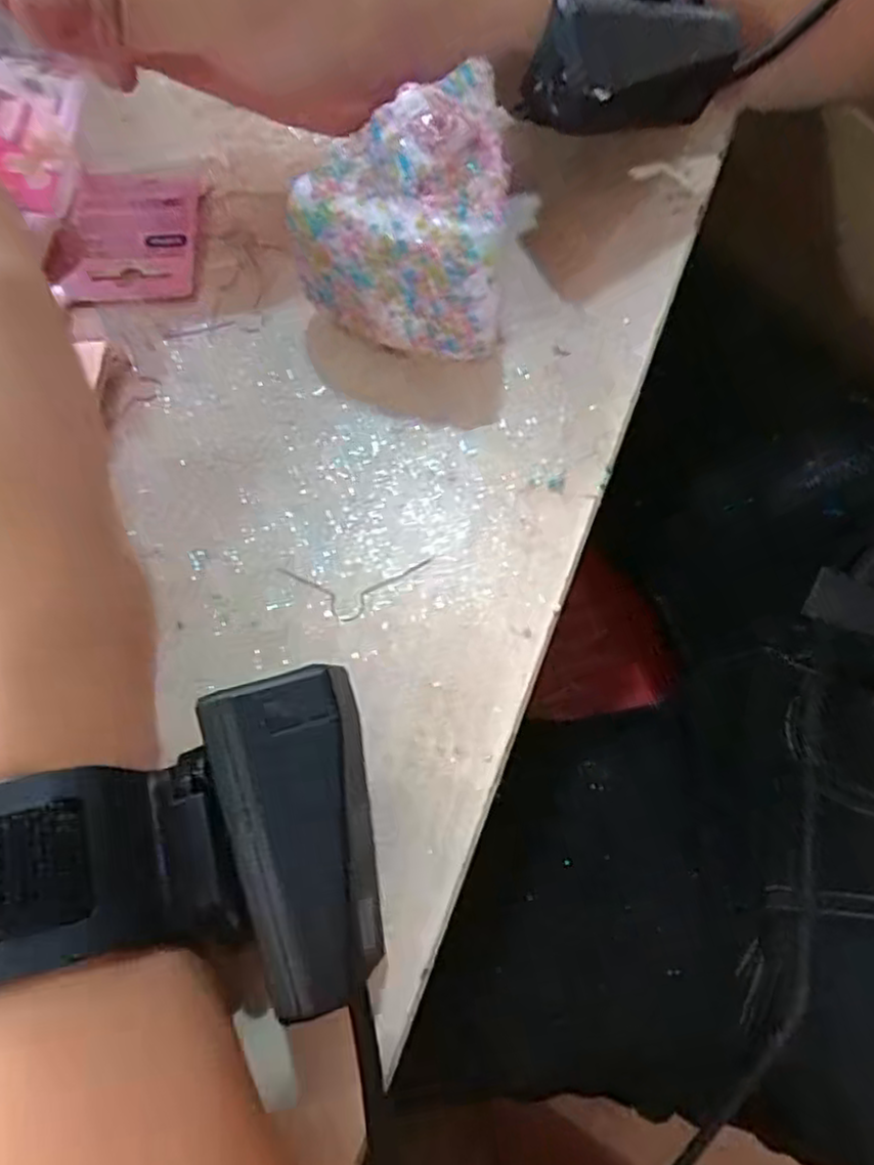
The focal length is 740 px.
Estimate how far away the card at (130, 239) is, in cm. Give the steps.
Endpoints: (68, 242), (198, 242)
Physical size ≈ 4.8 cm
Size in the image = 198 - 68 = 130 px
Distance from the camera = focal length * physical size / size in the image = 740 * 4.8 / 130 = 27.3 cm
